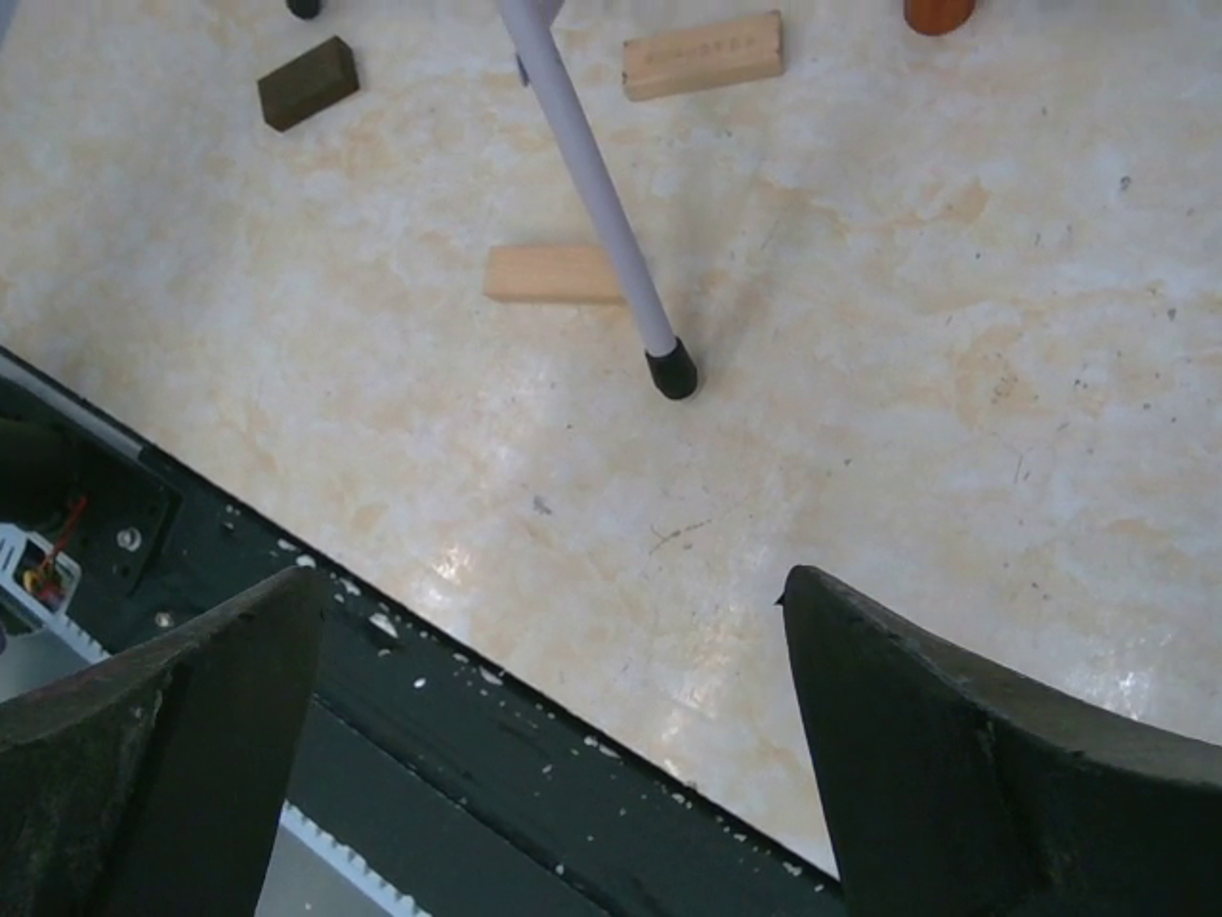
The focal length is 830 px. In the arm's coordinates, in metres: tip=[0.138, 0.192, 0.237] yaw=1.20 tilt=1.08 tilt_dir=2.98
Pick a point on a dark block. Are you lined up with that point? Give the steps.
Dark block: at (312, 85)
Going straight down, the gripper lands at: (756, 596)
Offset right in the image ≈ -0.238 m
Offset up in the image ≈ 0.293 m
Image right, in the arm's axes = (cos(yaw), sin(yaw)) = (cos(1.20), sin(1.20)) = (0.362, 0.932)
Image up, in the arm's axes = (-sin(yaw), cos(yaw)) = (-0.932, 0.362)
Move = offset right × image right + offset up × image up = -0.238 × (0.362, 0.932) + 0.293 × (-0.932, 0.362) = (-0.359, -0.116) m
New position = tip + move = (0.138, 0.192) + (-0.359, -0.116) = (-0.221, 0.076) m
Length of the move = √((-0.359)² + (-0.116)²) = 0.377 m
Lined up (within 0.02 m)? 0.377 ≥ 0.02, so no
